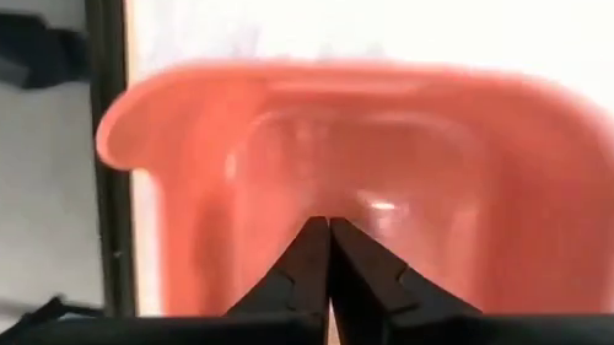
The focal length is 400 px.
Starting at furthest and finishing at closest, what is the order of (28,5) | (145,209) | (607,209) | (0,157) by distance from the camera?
1. (0,157)
2. (28,5)
3. (145,209)
4. (607,209)

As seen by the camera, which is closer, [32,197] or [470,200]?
[470,200]

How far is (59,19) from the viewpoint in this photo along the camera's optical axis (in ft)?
2.728

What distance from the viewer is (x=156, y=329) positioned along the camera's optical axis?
0.034 meters

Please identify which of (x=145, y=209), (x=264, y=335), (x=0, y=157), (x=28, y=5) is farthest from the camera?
(x=0, y=157)

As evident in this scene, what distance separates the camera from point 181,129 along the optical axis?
0.456 ft

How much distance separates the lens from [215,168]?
176 mm

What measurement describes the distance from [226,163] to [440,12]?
112 millimetres

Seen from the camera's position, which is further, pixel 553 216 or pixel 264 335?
pixel 553 216

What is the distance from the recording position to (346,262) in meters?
0.081

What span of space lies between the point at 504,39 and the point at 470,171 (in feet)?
0.181

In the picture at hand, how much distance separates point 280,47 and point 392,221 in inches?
3.66

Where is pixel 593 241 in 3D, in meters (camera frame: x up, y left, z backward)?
(-0.028, -0.116, -0.165)

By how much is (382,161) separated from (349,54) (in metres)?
0.049

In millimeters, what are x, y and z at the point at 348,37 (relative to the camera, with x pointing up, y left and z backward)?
(58, -18, -171)

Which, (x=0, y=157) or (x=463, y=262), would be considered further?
(x=0, y=157)

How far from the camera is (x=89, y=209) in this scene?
3.188ft

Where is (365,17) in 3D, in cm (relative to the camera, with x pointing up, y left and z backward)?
(6.6, -2.5, -16.9)

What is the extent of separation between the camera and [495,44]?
6.44 inches

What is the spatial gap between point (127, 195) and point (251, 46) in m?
0.100

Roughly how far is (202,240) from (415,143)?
4.06 inches

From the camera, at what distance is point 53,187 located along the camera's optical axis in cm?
98.5

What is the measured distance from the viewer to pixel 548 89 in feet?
0.538
